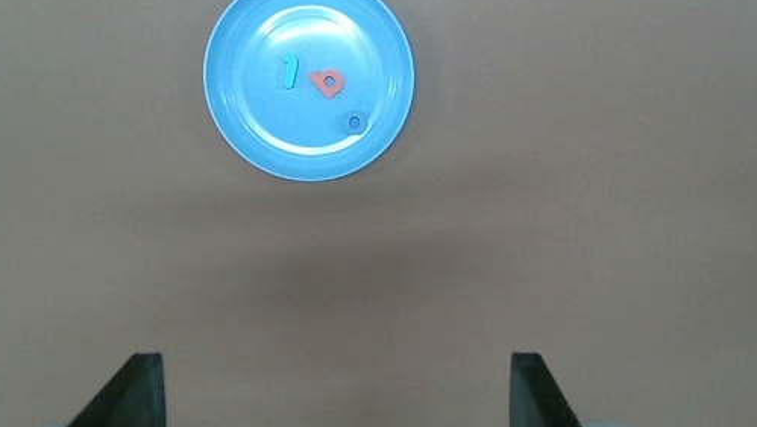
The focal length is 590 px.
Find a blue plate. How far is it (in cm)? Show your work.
Position in the image: (308, 72)
Edge pixels: (205, 75), (413, 75)
Size in pixels = 413 - 205 = 208 px
Actual size: about 19.5 cm
Distance = focal length * actual size / size in pixels = 590 * 19.5 / 208 = 55.3 cm
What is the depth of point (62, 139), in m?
0.574
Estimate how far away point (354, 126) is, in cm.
57.8
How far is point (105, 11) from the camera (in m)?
0.559
